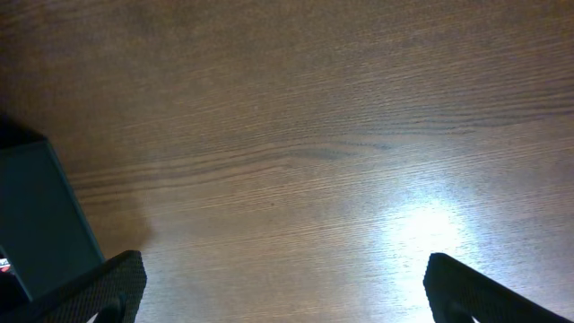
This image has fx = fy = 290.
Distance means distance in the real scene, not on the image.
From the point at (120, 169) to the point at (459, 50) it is 336 mm.
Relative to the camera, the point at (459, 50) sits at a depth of 249 mm.
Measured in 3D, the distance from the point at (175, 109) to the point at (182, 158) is 48 mm.
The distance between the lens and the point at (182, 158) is 287 mm.
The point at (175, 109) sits 273 mm from the camera.
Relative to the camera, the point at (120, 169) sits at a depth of 293 mm.
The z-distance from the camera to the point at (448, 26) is 244 mm.
